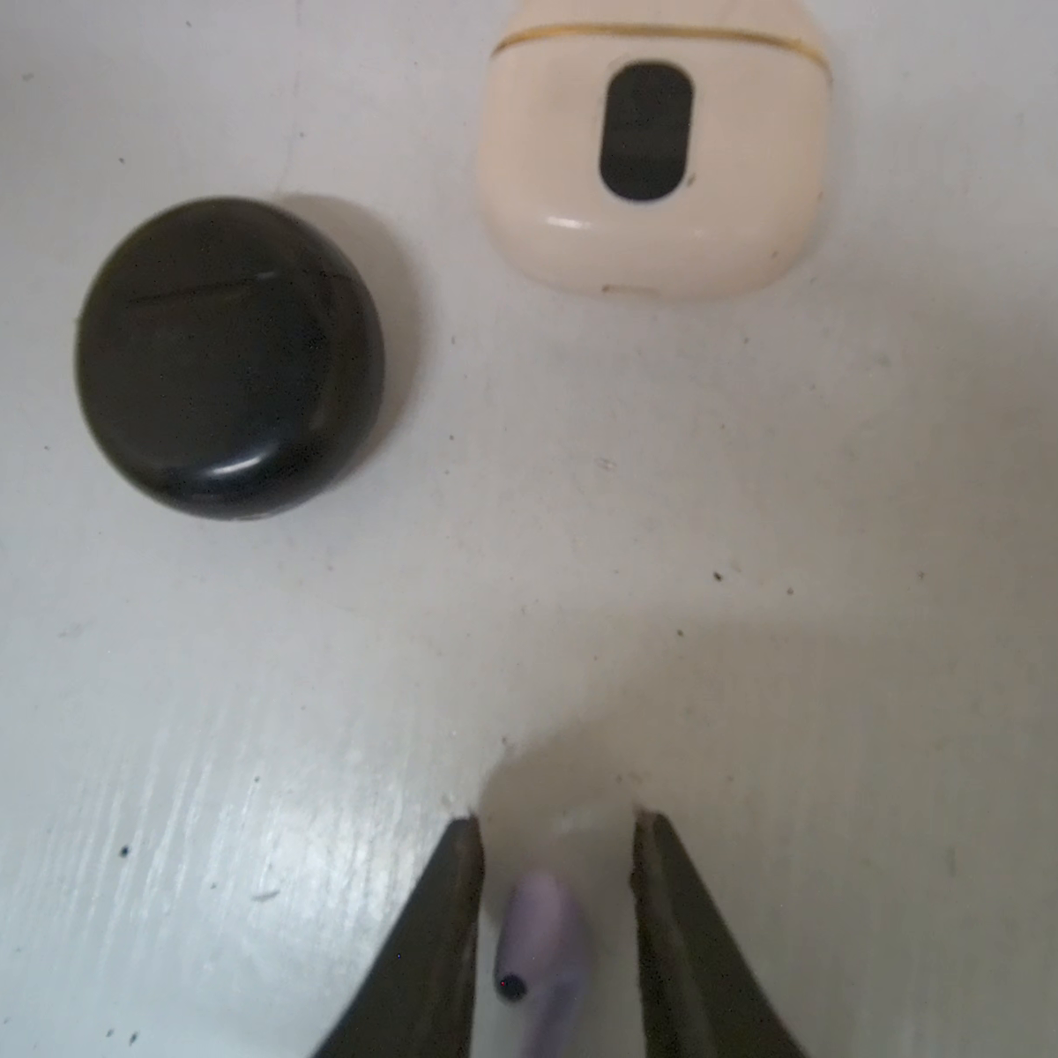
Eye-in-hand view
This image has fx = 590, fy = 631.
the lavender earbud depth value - 94 mm
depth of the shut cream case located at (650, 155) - 83 mm
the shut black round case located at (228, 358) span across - 49 mm
